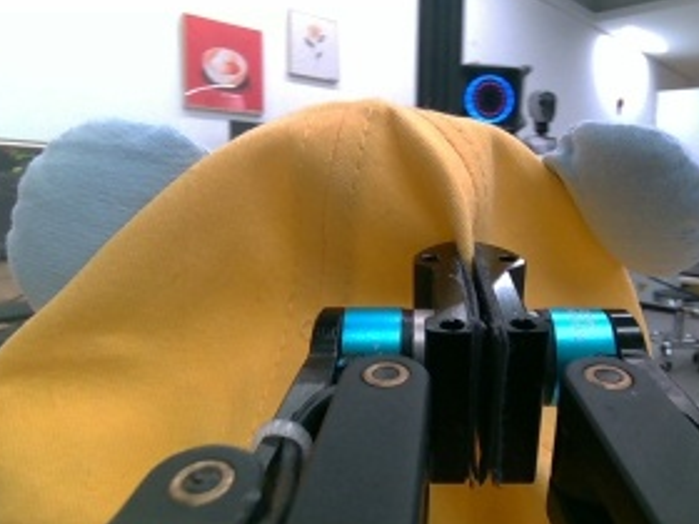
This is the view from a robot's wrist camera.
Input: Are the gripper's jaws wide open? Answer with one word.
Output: No
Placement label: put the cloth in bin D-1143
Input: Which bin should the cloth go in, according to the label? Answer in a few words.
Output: Bin D-1143
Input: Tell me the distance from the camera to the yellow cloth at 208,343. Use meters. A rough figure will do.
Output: approx. 0.13 metres
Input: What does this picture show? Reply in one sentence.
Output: A black robot gripper with bright blue parts is pinching a piece of yellow fabric, with light blue rounded shapes on either side and a white-walled room behind.
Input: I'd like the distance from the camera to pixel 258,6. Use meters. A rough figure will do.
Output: approx. 3.28 metres
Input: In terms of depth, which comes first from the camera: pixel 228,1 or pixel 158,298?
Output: pixel 158,298
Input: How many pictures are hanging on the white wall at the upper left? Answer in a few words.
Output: Two pictures
